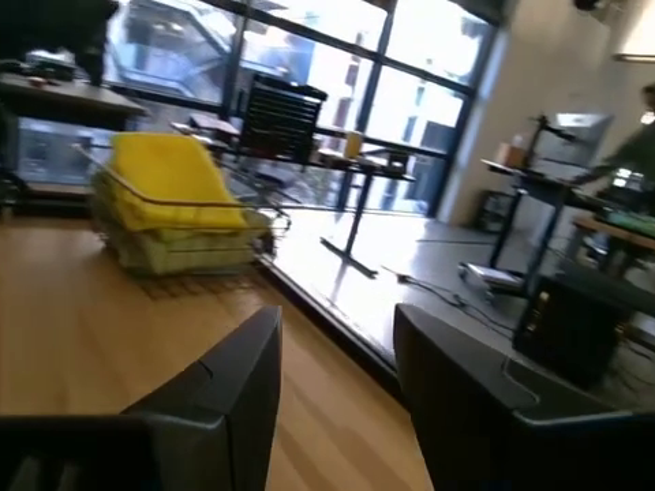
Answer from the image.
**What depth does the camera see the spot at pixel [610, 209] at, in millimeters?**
Approximately 3009 millimeters.

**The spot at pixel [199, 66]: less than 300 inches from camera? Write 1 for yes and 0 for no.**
1

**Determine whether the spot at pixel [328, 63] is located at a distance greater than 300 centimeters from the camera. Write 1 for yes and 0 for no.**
1

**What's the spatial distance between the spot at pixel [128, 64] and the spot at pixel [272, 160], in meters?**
Approximately 1.459 meters.

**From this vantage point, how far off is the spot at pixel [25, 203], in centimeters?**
Approximately 61.9 centimeters.

